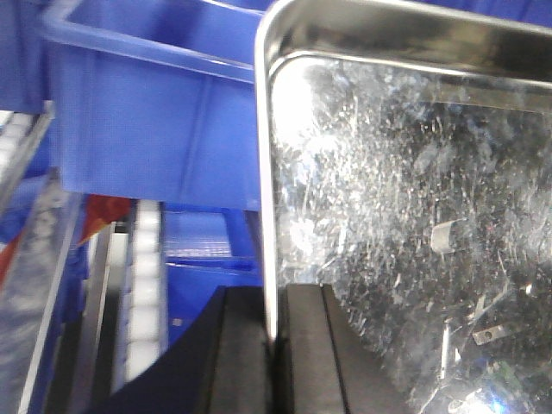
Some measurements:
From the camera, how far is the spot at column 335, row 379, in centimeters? 7.9
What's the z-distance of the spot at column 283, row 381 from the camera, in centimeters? 8.5
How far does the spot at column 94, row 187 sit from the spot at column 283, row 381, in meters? 0.409
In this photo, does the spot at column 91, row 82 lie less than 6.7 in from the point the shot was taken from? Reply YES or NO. NO
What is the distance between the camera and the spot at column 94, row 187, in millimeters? 448
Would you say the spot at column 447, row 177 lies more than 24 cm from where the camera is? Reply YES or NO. NO
